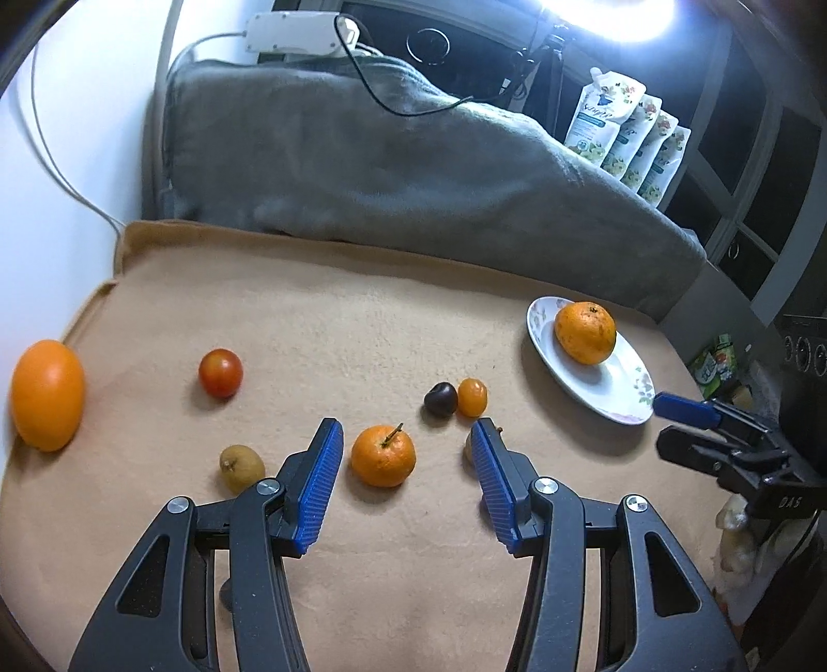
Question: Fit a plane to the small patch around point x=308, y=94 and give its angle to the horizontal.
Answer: 78°.

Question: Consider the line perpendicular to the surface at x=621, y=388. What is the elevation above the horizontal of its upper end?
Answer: 63°.

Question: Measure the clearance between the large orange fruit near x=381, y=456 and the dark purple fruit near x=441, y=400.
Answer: 43 mm.

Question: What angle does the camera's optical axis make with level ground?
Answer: 41°.

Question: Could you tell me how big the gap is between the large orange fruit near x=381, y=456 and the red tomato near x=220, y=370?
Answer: 84 mm.

